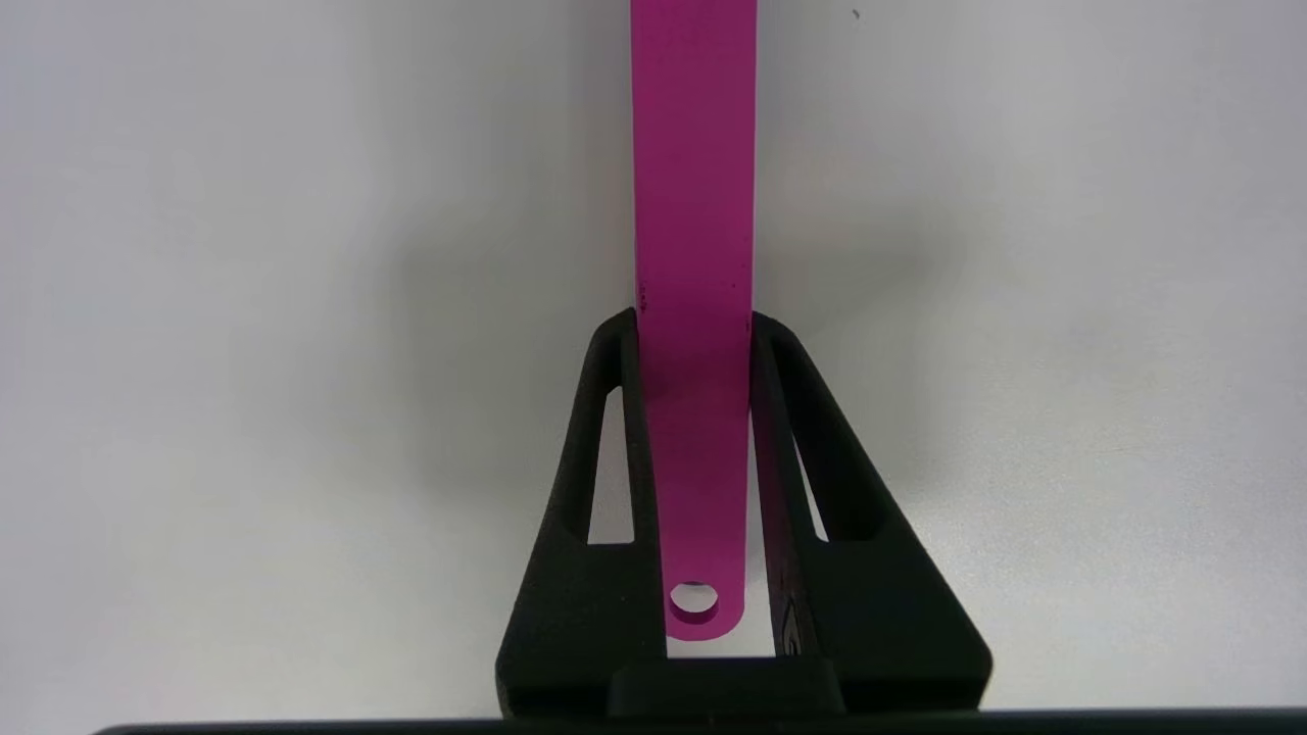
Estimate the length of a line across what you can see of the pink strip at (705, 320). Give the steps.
Real size ≈ 1.9 cm
Edges: (638, 320), (751, 320)
Size in pixels = 751 − 638 = 113 px
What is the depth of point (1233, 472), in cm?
13.2
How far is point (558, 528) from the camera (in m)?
0.081
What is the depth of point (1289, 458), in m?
0.131
